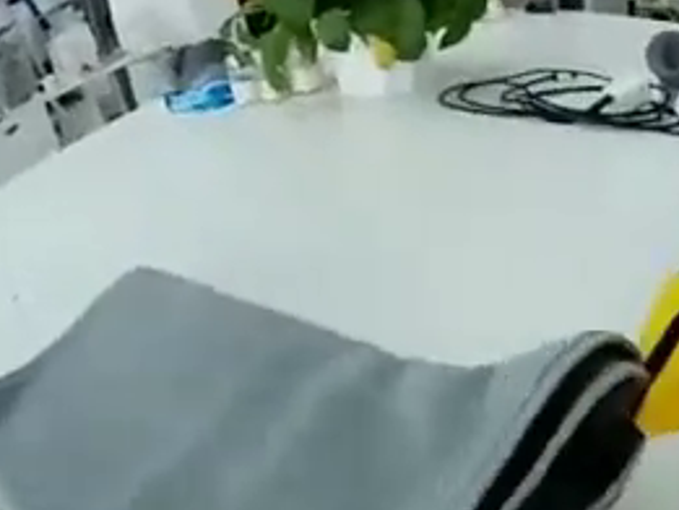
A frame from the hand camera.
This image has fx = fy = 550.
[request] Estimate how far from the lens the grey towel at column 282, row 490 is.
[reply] Roughly 206 mm.
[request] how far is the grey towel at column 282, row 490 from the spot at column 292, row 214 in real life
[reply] I'd say 276 mm.
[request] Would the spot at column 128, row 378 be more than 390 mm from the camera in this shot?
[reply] No.
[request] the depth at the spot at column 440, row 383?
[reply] Somewhere near 229 mm.
